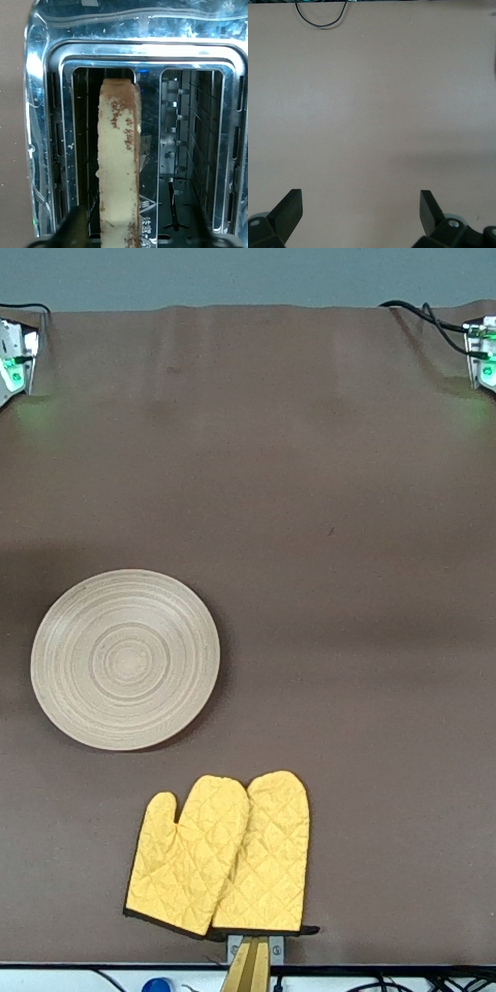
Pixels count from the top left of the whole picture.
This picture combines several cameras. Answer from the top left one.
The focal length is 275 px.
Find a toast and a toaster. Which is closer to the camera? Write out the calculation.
Toast: at (120, 173), depth ≈ 12.7 cm
Toaster: at (147, 3), depth ≈ 15.1 cm
Comparison: 12.7 < 15.1
Closer to the camera: toast
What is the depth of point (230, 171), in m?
0.18
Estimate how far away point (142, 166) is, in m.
0.17
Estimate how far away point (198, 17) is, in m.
0.15
